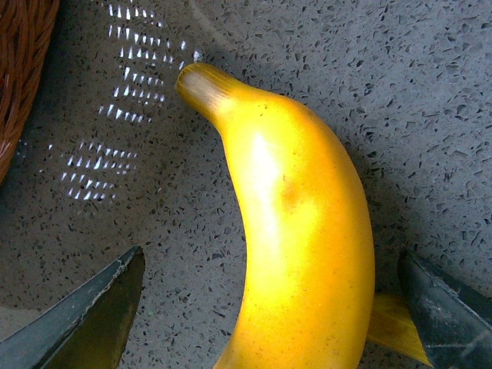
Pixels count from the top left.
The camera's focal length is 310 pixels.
(1) in gripper-cam coordinates, is the wicker basket at pixel x=26, y=19 an up move or a down move?
Solution: Direction: up.
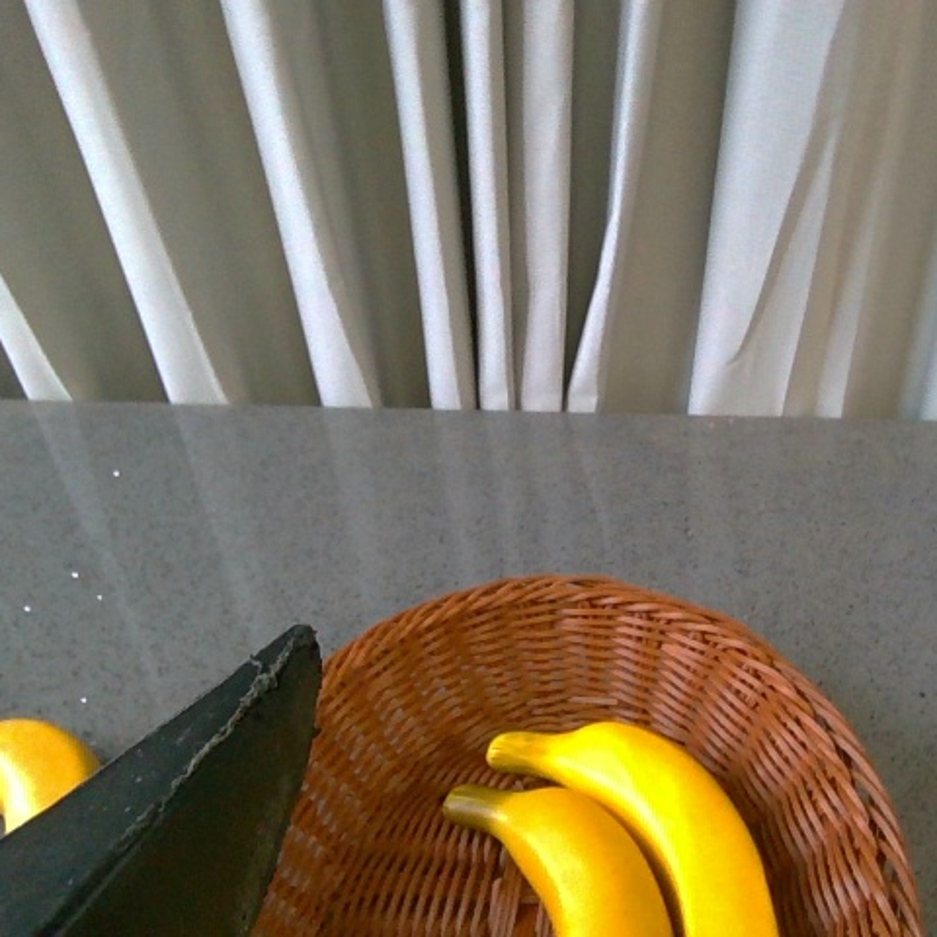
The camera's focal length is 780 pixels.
(2) in gripper-cam coordinates, is the wicker basket at pixel x=545, y=652 an up move or a down move?
Solution: Direction: down.
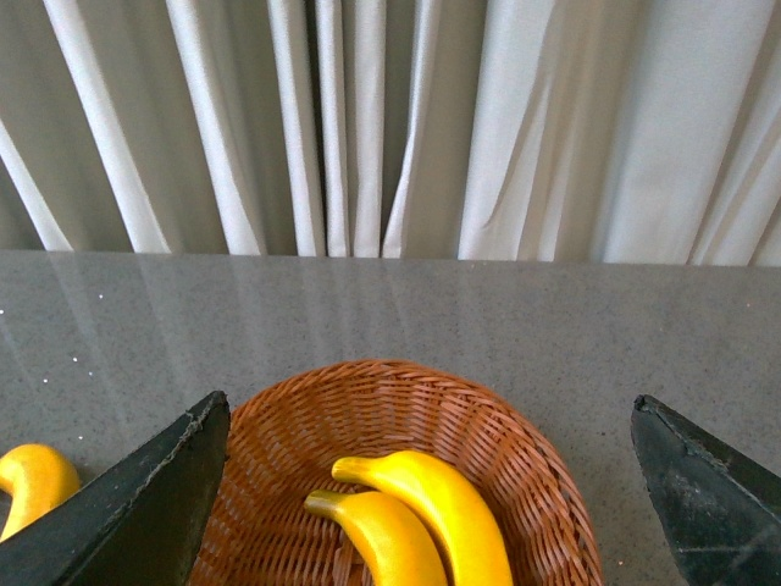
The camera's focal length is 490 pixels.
(3) in gripper-cam coordinates, is the yellow banana at pixel x=39, y=479 an up move or a down move?
Solution: Direction: down.
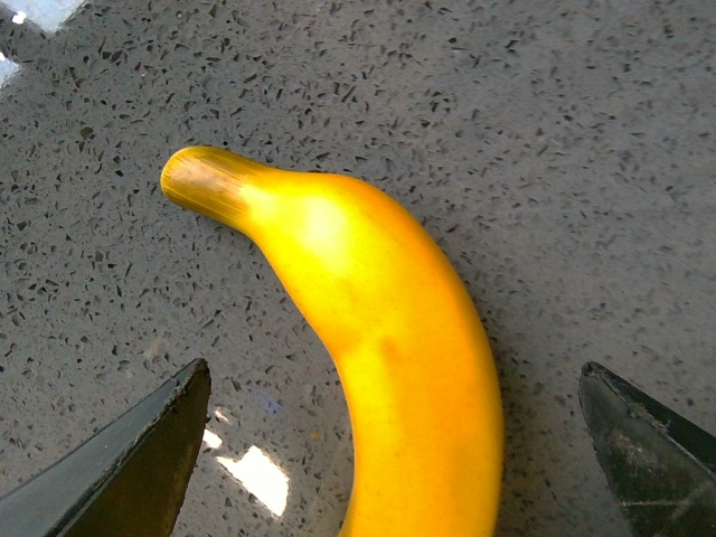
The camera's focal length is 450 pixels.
(4) in gripper-cam coordinates, is the banana at pixel x=378, y=291 an up move or a down move?
Solution: Direction: up.
